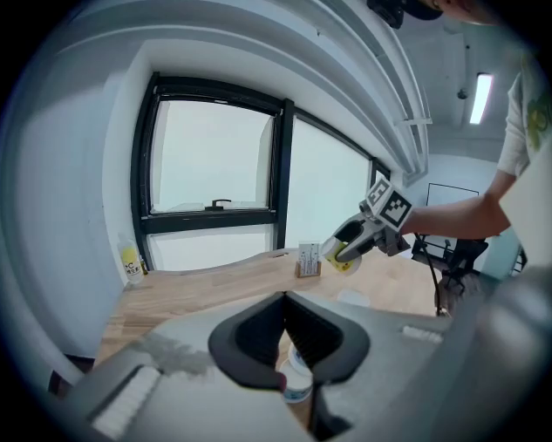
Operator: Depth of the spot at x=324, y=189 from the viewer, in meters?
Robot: 1.250 meters
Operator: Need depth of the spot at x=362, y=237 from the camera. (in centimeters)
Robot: 23.3 centimeters
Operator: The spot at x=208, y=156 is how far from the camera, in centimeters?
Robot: 73.7 centimeters
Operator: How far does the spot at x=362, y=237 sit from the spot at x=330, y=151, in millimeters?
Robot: 1281 millimeters
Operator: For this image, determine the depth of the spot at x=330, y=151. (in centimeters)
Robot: 120.0 centimeters
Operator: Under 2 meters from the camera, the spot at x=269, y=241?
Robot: yes
